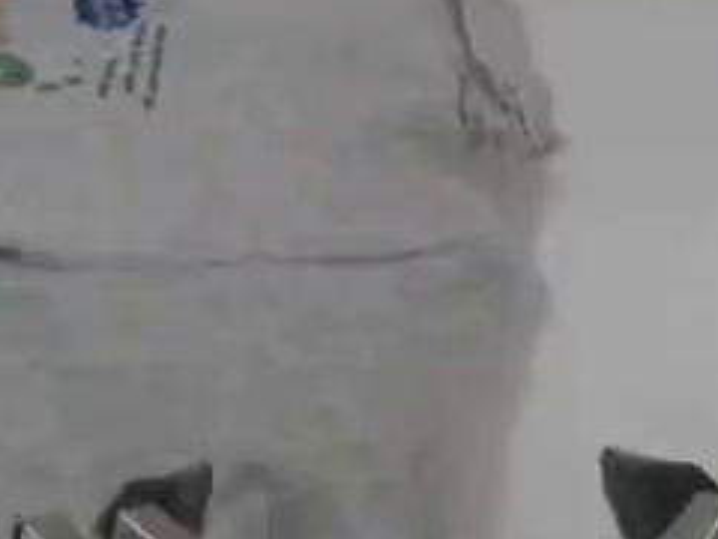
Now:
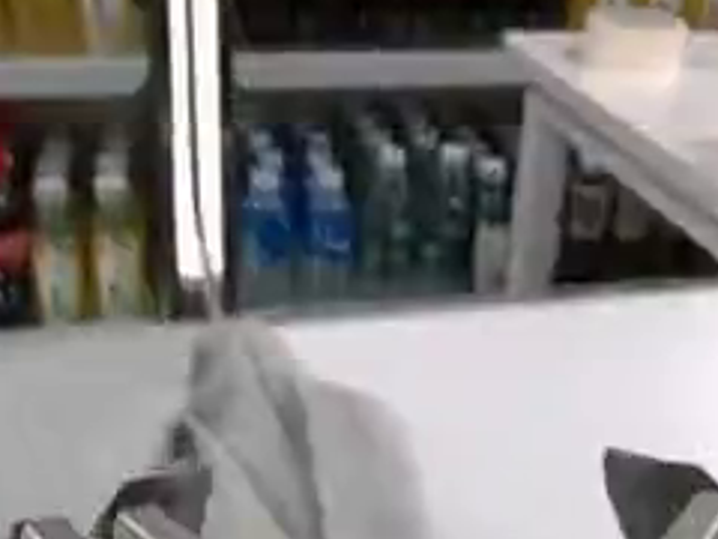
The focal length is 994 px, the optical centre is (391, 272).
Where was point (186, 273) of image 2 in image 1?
hidden
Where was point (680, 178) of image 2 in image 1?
out of view
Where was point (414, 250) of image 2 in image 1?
hidden
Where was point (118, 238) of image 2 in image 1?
out of view
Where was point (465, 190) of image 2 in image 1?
out of view
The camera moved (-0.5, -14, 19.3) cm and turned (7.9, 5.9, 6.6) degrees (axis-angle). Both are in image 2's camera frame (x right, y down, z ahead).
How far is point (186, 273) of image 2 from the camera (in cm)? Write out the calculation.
Same point in image 1: hidden, so can't triangulate
Estimated depth ~ 114.0 cm
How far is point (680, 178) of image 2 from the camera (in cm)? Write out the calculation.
Same point in image 1: out of view, so can't triangulate
Estimated depth ~ 73.6 cm
